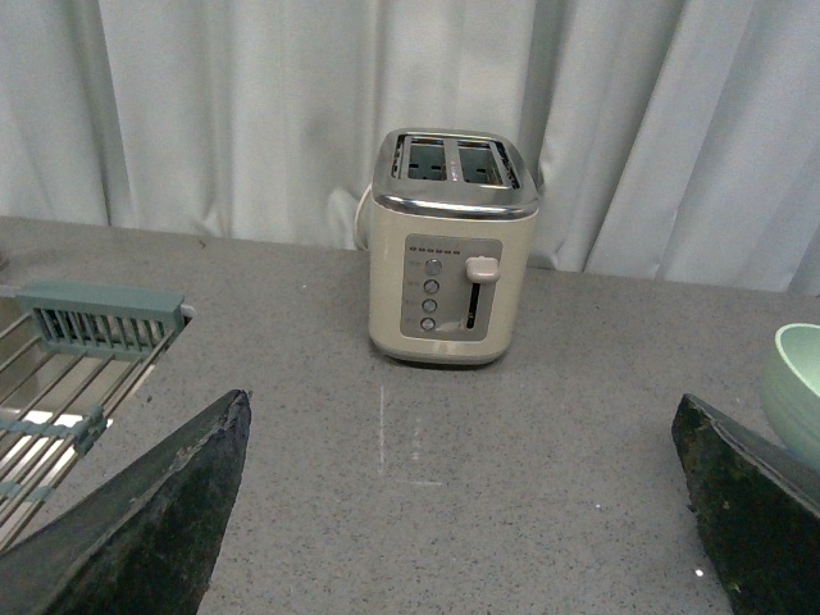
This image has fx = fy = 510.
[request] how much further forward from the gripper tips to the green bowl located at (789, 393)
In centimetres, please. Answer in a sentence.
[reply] The along-axis distance from the fingertips to the green bowl located at (789, 393) works out to 16.7 cm.
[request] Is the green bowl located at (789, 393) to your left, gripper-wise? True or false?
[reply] False
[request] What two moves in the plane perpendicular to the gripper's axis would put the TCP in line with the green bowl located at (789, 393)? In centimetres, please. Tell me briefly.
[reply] Shift 22.5 cm to the right and 13.1 cm down.
